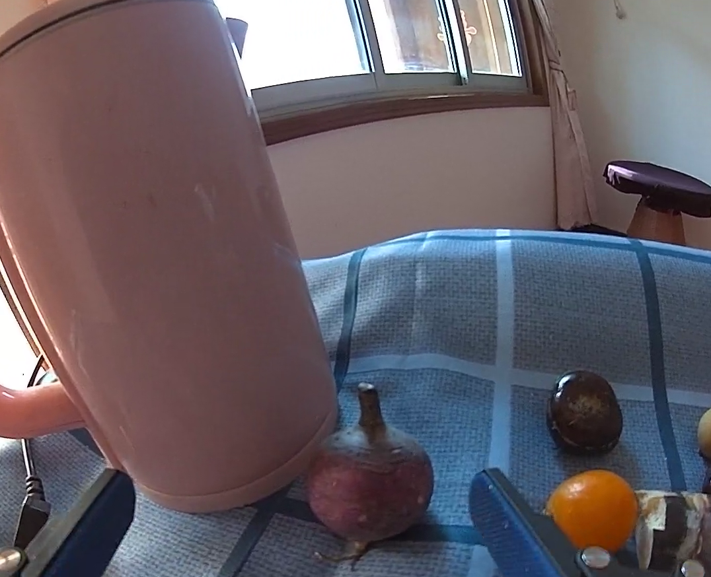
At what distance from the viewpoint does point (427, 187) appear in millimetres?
1380

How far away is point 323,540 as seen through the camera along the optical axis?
0.15 meters

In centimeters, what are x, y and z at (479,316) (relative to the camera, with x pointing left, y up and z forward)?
(-7.7, -1.5, 24.2)

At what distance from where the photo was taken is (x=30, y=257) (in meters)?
0.11

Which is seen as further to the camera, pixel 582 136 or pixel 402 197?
pixel 582 136

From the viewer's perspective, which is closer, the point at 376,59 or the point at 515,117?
the point at 376,59

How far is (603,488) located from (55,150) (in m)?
0.23

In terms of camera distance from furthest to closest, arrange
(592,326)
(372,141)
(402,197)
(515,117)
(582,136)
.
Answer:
(582,136)
(515,117)
(402,197)
(372,141)
(592,326)

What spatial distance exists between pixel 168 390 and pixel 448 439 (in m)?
0.14

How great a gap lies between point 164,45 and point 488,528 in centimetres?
18.4

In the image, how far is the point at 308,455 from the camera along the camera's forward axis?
18.7 centimetres

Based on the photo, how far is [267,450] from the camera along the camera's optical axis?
0.560 ft

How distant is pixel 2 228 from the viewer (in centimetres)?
11.0

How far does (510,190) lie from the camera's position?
5.789ft

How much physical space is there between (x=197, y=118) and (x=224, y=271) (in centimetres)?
6.1

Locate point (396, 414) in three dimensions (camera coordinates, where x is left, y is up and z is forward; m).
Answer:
(-0.023, -0.068, 0.213)

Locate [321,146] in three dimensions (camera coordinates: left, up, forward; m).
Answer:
(0.083, 0.393, 1.061)

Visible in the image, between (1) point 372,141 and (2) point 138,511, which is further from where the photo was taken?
(1) point 372,141

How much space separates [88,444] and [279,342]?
156 mm

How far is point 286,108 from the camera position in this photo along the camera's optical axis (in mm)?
1010

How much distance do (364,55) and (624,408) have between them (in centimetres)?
129.0

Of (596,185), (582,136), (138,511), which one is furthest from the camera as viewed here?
(596,185)

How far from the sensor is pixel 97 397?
5.58 inches
